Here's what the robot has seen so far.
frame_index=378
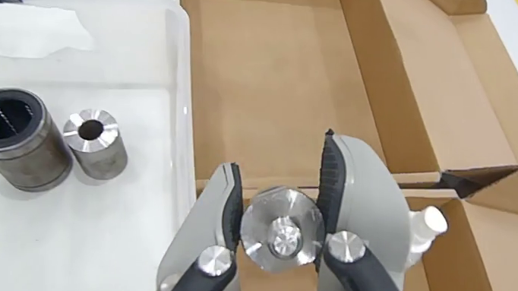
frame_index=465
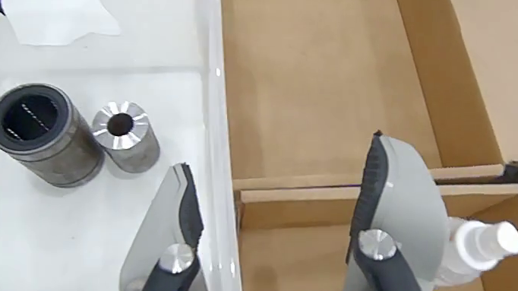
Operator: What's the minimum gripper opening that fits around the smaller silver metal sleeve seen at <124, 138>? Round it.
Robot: 4 cm.
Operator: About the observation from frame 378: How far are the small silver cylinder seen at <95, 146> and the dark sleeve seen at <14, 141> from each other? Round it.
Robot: 5 cm.
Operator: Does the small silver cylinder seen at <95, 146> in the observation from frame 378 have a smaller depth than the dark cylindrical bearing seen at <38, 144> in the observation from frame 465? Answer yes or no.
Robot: No.
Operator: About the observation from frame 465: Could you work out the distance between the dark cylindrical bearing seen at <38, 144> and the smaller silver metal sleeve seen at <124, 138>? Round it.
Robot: 5 cm.
